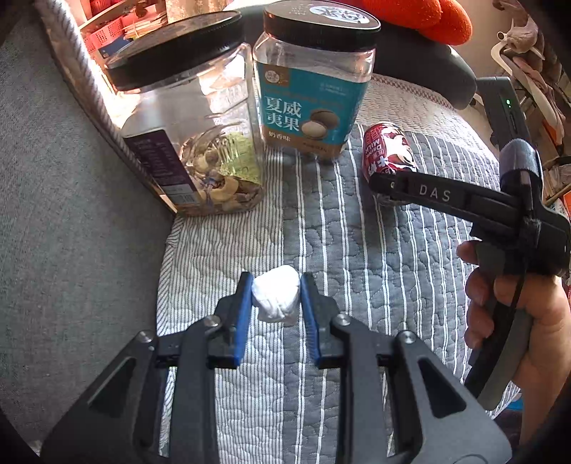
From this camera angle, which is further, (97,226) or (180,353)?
(97,226)

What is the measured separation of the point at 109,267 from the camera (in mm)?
108

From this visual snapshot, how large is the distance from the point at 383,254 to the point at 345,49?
0.613 ft

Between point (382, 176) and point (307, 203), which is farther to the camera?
point (307, 203)

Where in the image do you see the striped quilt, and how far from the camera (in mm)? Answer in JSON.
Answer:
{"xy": [393, 286], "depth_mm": 194}

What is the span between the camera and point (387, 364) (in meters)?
0.060

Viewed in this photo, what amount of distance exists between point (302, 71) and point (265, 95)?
0.046 metres

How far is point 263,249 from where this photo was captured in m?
0.201

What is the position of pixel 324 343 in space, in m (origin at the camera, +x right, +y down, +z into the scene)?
(0.017, 0.041, 0.066)

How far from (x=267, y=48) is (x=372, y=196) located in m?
0.179

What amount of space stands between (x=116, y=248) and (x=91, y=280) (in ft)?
0.100

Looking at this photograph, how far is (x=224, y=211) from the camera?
0.672 ft

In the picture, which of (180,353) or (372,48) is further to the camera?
(372,48)

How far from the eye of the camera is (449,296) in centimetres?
18.6

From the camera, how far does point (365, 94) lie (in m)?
0.278

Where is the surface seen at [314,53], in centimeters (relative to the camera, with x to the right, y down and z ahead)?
(2.6, -11.6, 11.5)

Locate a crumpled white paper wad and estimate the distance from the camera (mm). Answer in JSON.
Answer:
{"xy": [276, 299], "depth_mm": 111}

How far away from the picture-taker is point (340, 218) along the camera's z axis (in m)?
0.213

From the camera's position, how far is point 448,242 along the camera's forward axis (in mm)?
209
